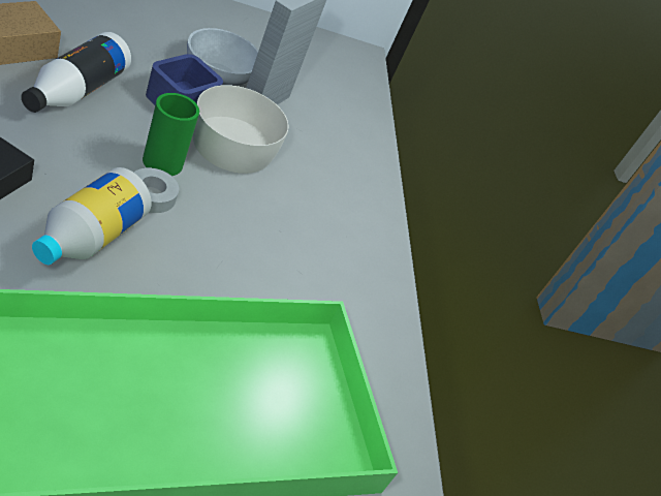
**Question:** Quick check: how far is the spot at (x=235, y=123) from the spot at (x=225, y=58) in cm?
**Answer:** 16.4

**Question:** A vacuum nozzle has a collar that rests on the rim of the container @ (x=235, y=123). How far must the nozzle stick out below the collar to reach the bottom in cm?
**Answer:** 5.2

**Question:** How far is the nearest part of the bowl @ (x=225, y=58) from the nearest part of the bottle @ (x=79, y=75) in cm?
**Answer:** 9.7

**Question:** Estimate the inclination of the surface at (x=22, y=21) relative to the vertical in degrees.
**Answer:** 90

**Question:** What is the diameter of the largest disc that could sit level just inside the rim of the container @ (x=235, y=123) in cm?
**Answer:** 13.1

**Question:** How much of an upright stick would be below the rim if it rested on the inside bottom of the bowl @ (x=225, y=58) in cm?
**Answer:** 4.3

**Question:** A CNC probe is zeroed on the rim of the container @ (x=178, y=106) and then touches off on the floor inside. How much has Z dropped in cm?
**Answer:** 8.9

